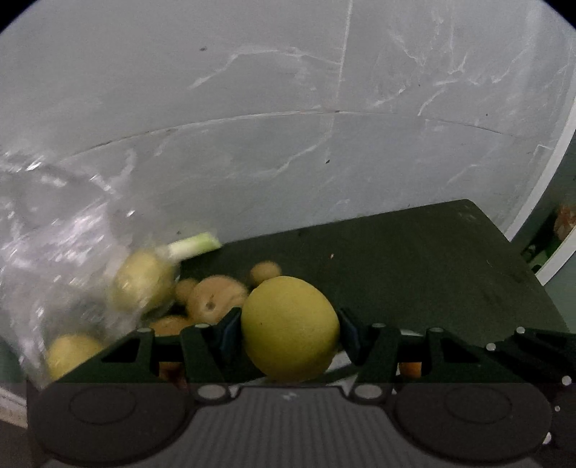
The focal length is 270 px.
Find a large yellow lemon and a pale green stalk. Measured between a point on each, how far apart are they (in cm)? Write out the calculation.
Large yellow lemon: pixel (289, 327), depth: about 11.3 cm
Pale green stalk: pixel (194, 244), depth: about 26.4 cm
Difference across the image: about 10.4 cm
Depth difference = 26.4 - 11.3 = 15.1 cm
Distance = sqrt(difference across the image^2 + depth difference^2) = sqrt(10.4^2 + 15.1^2) = 18.3 cm
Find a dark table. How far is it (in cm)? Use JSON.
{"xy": [414, 266], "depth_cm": 29.6}
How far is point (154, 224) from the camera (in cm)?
23.5
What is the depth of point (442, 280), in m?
0.28
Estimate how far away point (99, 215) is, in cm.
17.9
